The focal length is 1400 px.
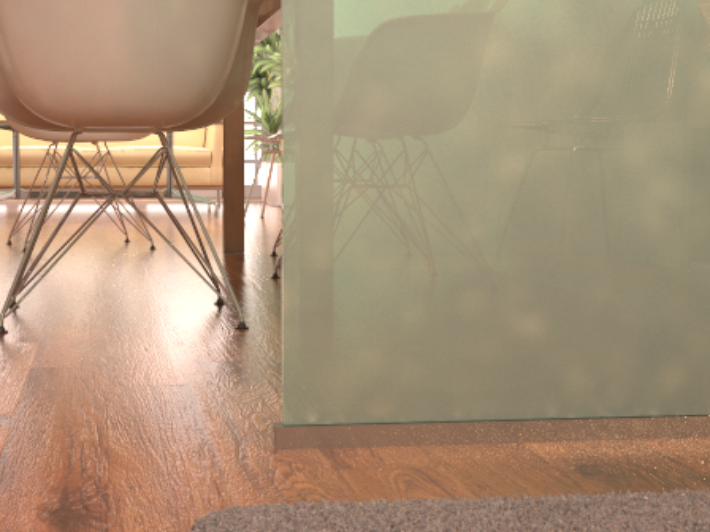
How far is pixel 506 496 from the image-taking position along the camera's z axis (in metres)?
1.44

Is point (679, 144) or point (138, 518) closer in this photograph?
point (138, 518)

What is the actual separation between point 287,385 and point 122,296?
188cm

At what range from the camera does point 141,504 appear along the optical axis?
54.9 inches

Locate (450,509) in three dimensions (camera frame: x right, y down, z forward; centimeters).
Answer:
(9, 23, 131)

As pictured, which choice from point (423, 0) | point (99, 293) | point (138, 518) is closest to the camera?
point (138, 518)

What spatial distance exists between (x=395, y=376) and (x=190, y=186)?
7876 mm

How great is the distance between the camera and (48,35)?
273 centimetres

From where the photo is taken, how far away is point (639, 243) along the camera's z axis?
173 cm

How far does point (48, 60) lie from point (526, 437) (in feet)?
4.77

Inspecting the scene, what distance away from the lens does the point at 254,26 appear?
124 inches

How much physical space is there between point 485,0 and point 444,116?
0.48ft

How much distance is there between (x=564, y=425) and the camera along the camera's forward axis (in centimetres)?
172

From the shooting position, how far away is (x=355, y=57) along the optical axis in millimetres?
1652

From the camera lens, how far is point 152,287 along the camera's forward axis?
3.73 meters

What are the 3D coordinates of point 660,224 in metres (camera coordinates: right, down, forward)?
(0.37, -0.05, 1.73)

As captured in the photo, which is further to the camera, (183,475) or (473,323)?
(473,323)

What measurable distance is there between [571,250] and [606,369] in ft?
0.51

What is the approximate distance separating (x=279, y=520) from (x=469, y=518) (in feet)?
0.56

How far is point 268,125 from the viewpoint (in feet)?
34.3

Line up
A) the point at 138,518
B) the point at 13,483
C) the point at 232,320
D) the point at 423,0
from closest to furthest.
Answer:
the point at 138,518, the point at 13,483, the point at 423,0, the point at 232,320

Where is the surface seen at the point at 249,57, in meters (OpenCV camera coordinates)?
(-0.24, -0.48, 3.19)

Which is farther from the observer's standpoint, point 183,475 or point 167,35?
point 167,35
